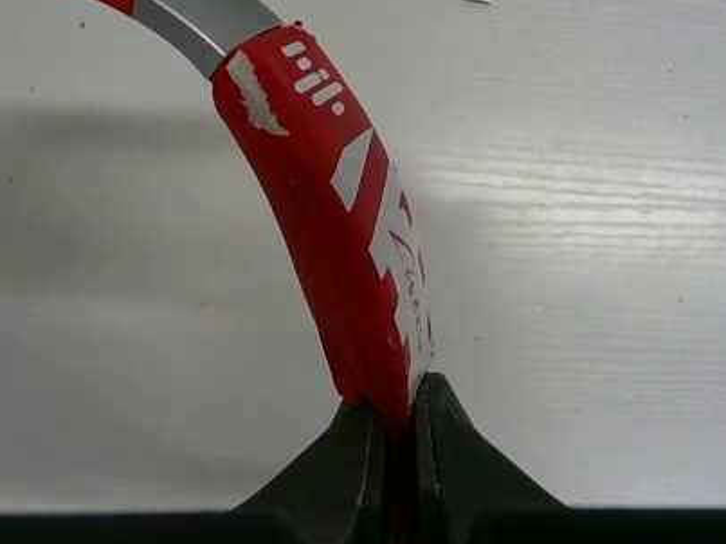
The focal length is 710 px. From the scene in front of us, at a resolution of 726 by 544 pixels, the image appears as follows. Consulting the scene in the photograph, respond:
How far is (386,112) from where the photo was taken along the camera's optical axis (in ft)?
1.001

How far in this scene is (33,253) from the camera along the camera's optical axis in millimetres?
330

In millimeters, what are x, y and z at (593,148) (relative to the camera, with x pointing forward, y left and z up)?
(294, -98, 52)

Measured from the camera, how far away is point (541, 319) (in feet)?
0.990

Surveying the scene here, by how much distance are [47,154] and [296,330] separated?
0.447 ft

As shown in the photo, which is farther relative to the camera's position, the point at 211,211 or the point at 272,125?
the point at 211,211

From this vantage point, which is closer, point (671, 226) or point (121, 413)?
point (671, 226)

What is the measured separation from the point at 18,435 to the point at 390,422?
0.280m

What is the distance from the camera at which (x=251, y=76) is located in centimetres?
9.8

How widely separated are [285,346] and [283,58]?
0.741ft

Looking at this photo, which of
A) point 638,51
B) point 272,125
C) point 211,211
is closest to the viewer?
point 272,125

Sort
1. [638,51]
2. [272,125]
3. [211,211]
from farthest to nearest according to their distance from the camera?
1. [211,211]
2. [638,51]
3. [272,125]

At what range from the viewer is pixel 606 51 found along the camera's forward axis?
29.1cm

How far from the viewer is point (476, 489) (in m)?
0.083

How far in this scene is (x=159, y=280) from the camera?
0.323 metres

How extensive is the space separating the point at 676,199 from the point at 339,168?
0.762 feet

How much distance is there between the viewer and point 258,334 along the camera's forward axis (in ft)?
1.045

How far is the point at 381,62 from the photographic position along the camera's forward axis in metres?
0.304

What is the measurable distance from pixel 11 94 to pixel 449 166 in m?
0.197

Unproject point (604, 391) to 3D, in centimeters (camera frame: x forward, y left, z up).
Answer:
(30.0, -10.5, -5.2)

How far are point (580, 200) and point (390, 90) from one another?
0.308 feet

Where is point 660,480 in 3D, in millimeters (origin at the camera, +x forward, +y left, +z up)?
(299, -130, -91)

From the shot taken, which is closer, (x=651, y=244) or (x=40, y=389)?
(x=651, y=244)
